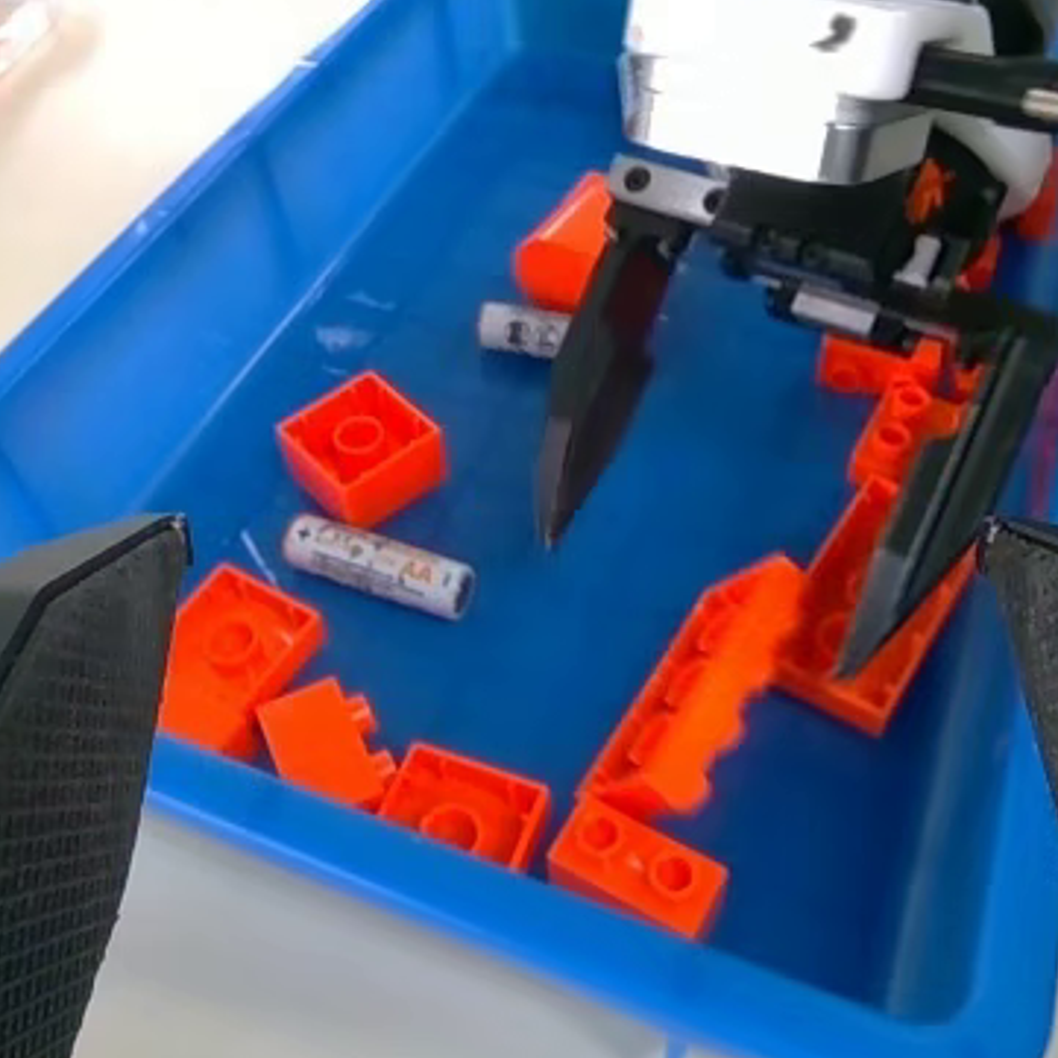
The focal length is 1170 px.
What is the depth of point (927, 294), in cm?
22.6
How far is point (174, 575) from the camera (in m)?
0.10
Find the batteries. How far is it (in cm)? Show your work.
Position in the image: (379, 567)
Edges: (284, 535), (468, 596)
Size in the image = √((468 - 284)² + (596 - 535)²) = 194 px
Real size ≈ 4.7 cm
Depth = focal length · real size / size in the image = 1170 · 4.7 / 194 = 28.3 cm
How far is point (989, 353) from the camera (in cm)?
22.2
